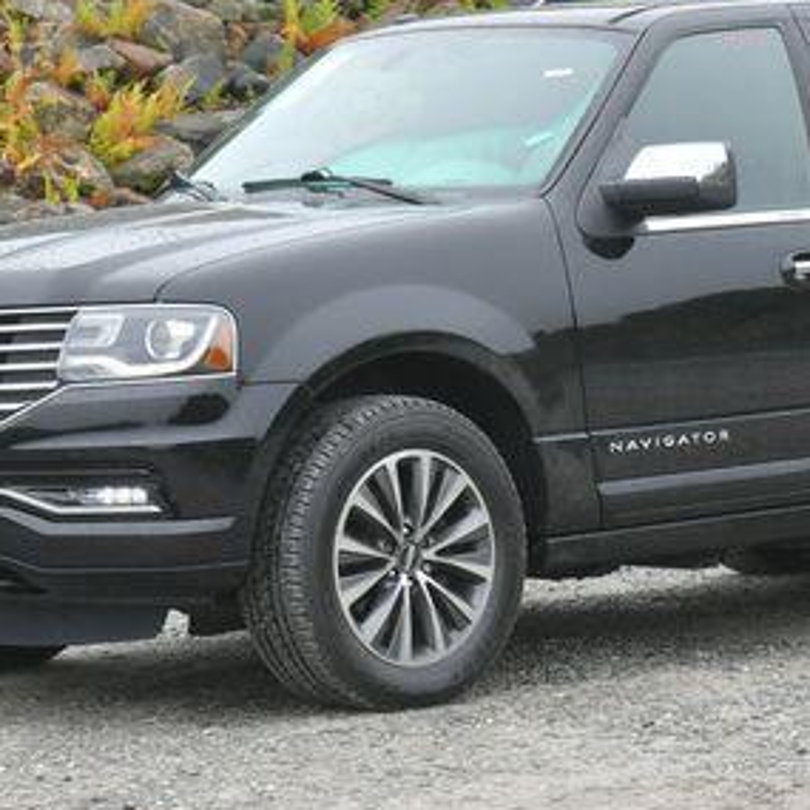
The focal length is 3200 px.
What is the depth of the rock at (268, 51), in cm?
1973.4
